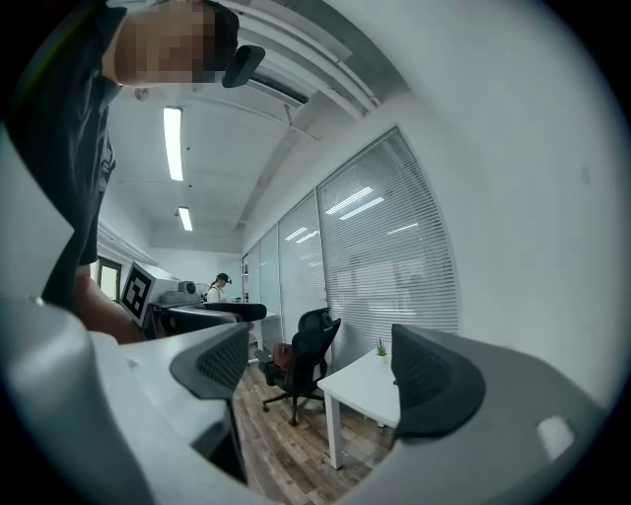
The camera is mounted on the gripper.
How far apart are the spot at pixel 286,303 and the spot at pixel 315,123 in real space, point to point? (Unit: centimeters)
Roughly 281.8 cm in a straight line.

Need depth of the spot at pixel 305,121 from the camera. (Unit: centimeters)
Looks like 189.9 cm.

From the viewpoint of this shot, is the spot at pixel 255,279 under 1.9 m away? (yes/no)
No

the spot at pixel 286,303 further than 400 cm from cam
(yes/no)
No

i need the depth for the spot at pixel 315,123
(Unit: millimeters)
The spot at pixel 315,123 sits about 1857 mm away.

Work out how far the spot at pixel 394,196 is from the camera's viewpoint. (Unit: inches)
Depth: 39.5 in.

